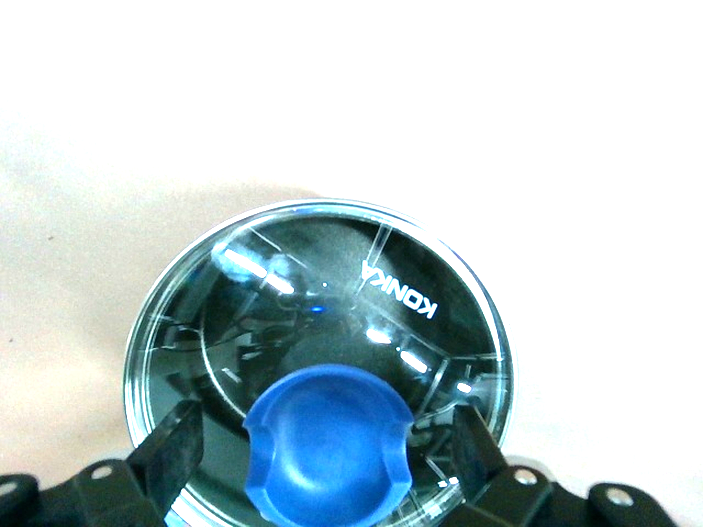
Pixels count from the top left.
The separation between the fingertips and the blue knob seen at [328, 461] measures 0.9 inches.
